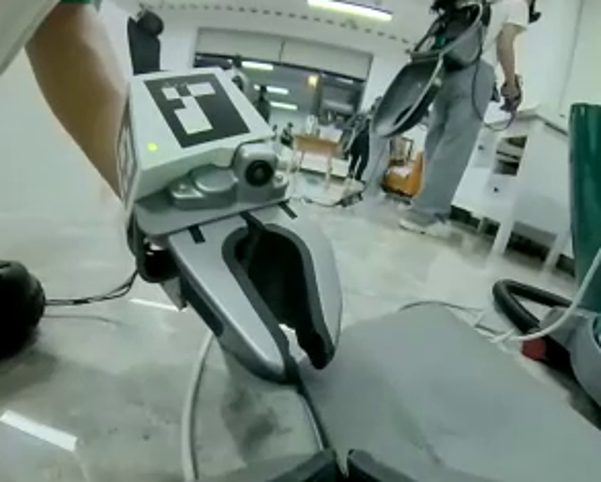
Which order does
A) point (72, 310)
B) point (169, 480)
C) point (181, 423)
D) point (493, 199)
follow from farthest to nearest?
point (493, 199) → point (72, 310) → point (181, 423) → point (169, 480)

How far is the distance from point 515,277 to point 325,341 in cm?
108.5

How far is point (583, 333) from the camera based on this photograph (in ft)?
0.973

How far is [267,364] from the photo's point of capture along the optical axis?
147 millimetres

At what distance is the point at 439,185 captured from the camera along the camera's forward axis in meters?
1.365

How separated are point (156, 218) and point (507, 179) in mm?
1842

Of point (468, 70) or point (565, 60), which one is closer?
point (468, 70)

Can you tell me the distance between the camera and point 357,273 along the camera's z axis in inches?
25.06

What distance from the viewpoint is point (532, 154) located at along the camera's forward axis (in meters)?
1.364

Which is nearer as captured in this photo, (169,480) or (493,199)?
(169,480)

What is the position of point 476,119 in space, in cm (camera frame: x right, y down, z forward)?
(79.8, -59.8, 130.8)

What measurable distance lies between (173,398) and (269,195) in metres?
0.175

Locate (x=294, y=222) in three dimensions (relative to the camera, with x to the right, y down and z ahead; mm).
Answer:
(-4, -13, 216)

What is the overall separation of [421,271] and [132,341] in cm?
66.6

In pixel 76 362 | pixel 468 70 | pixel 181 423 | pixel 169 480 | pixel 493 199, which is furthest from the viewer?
pixel 493 199

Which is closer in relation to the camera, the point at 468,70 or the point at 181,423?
the point at 181,423

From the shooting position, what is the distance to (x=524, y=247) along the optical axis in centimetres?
180.0

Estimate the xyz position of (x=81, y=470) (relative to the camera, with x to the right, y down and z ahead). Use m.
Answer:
(-0.147, 0.136, 0.146)

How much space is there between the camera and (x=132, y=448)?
0.172 meters

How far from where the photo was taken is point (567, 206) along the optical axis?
1393 millimetres

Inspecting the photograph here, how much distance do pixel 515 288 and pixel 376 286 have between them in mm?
408

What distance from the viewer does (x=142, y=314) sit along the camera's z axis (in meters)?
0.340

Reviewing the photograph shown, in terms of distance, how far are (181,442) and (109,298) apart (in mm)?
248
